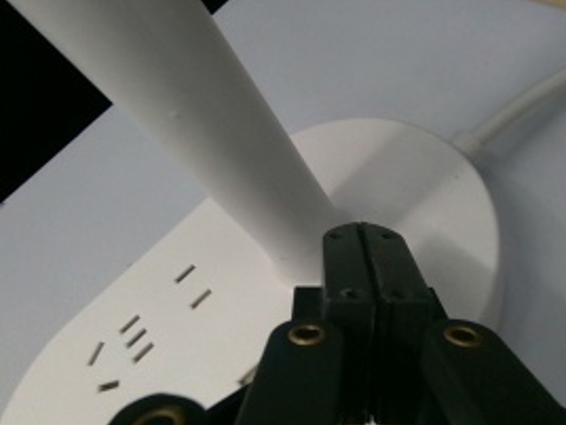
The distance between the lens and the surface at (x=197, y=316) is 14.2 cm.
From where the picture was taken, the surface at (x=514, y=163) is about 15.6 cm away.
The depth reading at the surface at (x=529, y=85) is 17.1 cm.
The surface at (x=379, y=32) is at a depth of 22.5 cm.
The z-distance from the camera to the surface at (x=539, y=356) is 12.1 cm.
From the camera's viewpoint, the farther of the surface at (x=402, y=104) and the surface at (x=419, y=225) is the surface at (x=402, y=104).
